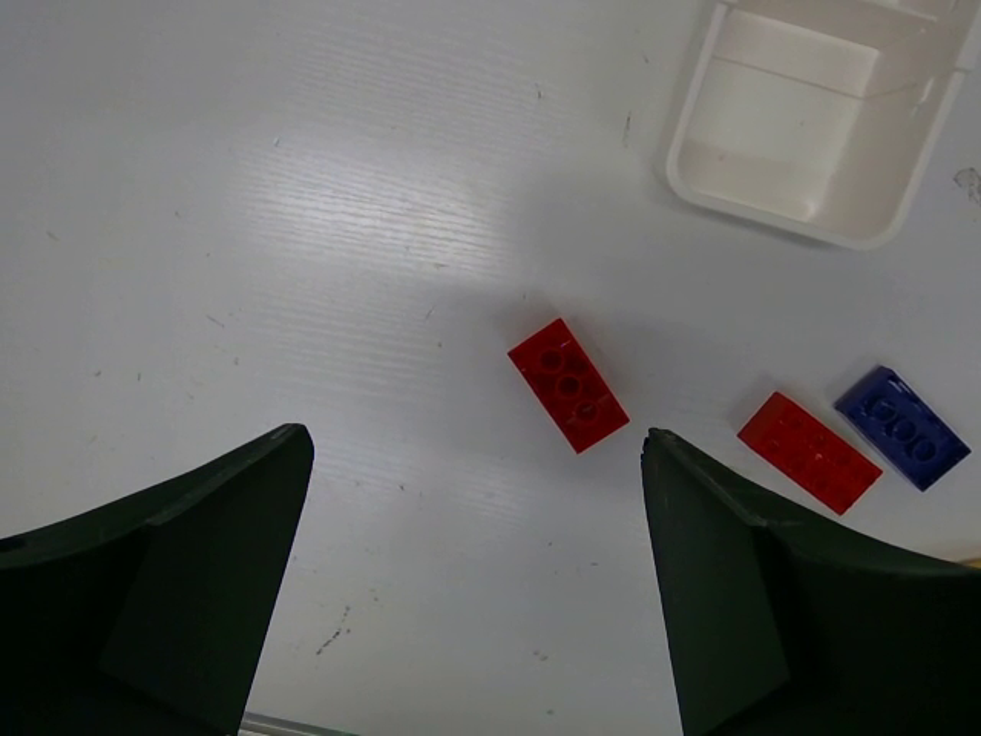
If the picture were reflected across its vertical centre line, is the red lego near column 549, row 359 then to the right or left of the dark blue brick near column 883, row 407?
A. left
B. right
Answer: B
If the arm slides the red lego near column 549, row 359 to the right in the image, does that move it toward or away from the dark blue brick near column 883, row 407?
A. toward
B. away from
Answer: A
